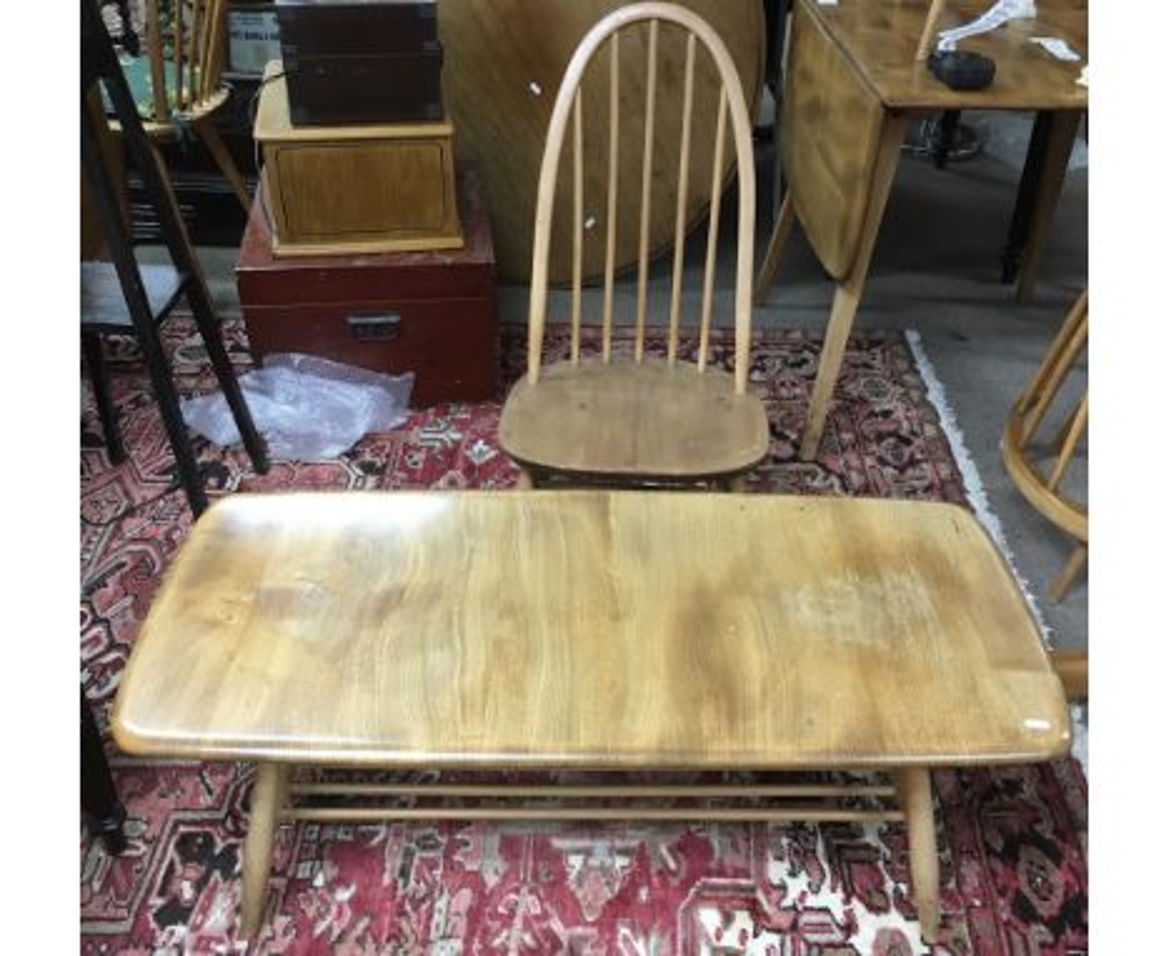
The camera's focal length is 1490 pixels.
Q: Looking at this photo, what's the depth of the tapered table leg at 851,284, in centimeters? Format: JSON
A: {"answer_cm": 252.9}
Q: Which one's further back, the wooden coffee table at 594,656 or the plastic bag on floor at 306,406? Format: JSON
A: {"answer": "plastic bag on floor"}
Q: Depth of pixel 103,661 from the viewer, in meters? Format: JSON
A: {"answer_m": 2.310}
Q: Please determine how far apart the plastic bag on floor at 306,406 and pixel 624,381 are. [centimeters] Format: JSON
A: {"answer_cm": 72.5}
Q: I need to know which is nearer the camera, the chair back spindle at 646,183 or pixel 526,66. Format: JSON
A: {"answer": "chair back spindle at 646,183"}
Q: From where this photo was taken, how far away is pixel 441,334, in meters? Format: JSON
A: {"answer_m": 2.756}
